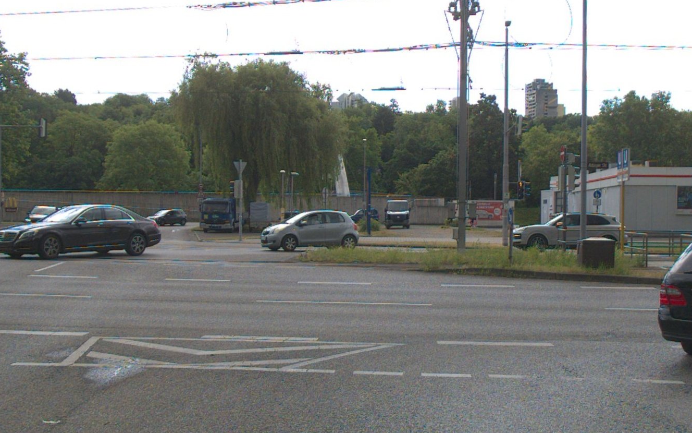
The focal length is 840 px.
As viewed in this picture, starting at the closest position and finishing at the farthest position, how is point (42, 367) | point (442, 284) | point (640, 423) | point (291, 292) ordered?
point (640, 423), point (42, 367), point (291, 292), point (442, 284)

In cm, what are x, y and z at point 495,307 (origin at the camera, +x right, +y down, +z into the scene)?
(254, 147, 1426)

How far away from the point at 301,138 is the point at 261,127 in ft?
11.4

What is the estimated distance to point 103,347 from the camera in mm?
9828

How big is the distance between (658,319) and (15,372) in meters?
6.67

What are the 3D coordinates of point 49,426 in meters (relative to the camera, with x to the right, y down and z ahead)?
(-2.18, 1.47, 6.24)

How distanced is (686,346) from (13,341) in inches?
308

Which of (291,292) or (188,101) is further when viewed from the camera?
(188,101)

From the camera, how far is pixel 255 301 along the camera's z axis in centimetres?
1482

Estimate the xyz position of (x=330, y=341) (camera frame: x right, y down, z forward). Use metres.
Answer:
(-0.19, 1.49, 10.51)

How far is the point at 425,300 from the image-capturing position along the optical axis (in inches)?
594

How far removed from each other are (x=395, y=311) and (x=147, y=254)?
15.1m

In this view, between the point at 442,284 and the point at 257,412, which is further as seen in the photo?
the point at 442,284

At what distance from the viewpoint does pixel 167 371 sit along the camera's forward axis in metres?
8.56

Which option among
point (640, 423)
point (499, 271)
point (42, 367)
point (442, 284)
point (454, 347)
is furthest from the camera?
point (499, 271)

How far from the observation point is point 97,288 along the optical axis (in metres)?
16.4

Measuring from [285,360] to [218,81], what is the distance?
61.7 metres

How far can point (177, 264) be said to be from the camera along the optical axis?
22.4m

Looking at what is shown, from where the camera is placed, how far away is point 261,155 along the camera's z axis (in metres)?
68.9

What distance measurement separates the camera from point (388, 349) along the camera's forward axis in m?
10.0

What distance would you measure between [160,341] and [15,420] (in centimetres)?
389

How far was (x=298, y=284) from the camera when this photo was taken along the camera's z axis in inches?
699
